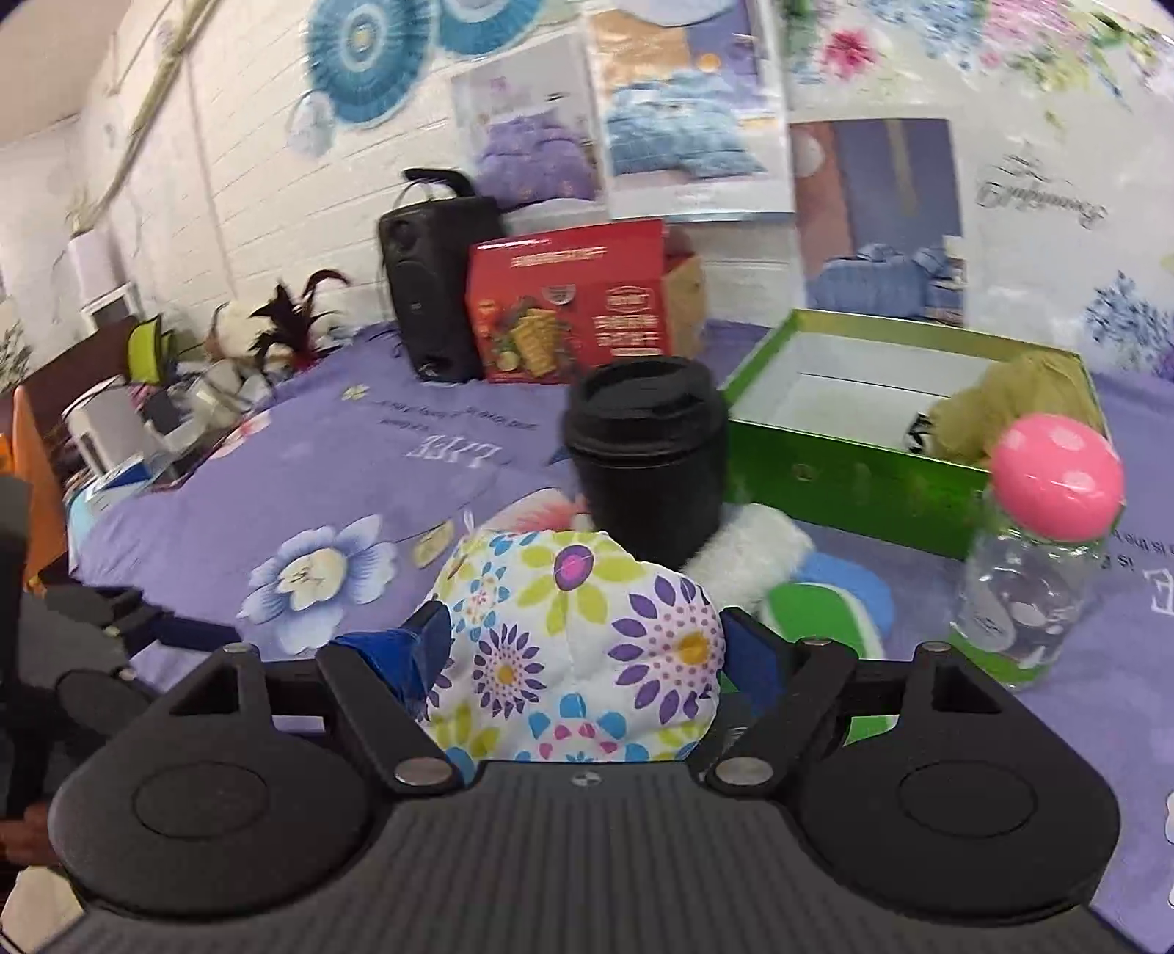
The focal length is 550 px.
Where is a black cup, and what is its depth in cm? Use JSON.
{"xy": [642, 422], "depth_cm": 23.3}
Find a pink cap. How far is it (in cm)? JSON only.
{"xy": [1057, 478], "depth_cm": 14.8}
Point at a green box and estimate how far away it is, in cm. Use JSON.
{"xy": [825, 398], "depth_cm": 45.0}
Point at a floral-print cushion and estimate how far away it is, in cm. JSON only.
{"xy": [585, 650], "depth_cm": 11.8}
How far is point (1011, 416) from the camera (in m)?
0.238
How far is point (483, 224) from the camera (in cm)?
59.8
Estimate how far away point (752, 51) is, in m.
0.388
